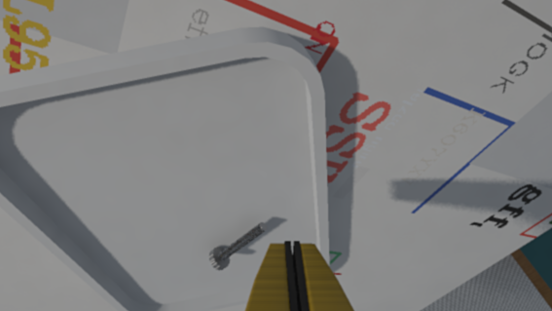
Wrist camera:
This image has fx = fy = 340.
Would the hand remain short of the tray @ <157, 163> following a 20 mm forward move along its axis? Yes.
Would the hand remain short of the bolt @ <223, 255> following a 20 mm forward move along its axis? Yes.
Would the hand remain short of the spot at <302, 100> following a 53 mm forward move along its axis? No.
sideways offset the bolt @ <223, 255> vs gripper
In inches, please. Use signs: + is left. 1.2
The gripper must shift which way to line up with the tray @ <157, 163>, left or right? left
